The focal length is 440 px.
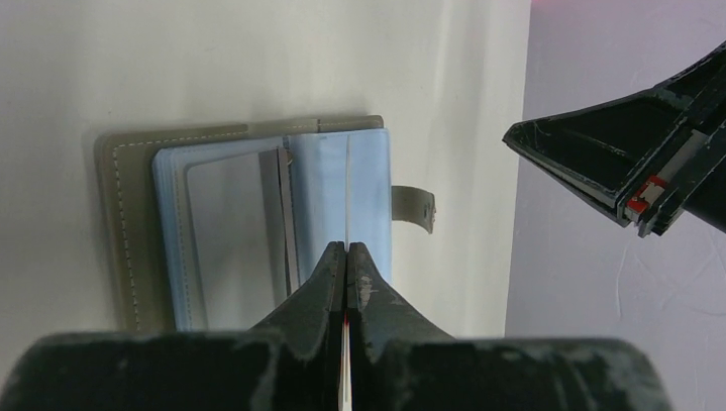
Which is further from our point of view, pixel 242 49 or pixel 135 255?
pixel 242 49

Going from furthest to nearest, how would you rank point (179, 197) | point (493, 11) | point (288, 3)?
point (493, 11), point (288, 3), point (179, 197)

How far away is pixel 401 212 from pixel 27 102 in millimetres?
176

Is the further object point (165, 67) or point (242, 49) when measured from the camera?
point (242, 49)

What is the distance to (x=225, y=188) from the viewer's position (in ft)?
0.47

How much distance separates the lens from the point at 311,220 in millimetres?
186

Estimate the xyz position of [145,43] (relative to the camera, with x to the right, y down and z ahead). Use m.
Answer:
(-0.067, -0.050, 0.131)

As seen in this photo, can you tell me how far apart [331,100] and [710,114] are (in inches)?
7.36

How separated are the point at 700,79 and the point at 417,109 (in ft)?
0.52

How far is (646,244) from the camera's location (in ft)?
1.93

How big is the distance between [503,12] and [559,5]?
0.25m

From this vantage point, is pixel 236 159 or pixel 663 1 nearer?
pixel 236 159

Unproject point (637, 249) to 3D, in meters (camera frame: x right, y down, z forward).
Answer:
(0.371, 0.060, 0.595)

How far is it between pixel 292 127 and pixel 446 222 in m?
0.22

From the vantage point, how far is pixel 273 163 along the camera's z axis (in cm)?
16.9

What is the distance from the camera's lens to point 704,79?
0.23 m

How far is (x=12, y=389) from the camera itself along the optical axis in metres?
0.03

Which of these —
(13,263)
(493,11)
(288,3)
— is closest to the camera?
(13,263)

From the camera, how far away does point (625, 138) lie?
0.24 m

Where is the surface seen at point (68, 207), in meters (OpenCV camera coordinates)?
(-0.080, 0.001, 0.115)

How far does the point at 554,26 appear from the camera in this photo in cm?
68.3

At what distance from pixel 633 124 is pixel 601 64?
480mm

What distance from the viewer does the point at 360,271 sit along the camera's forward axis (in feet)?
0.37
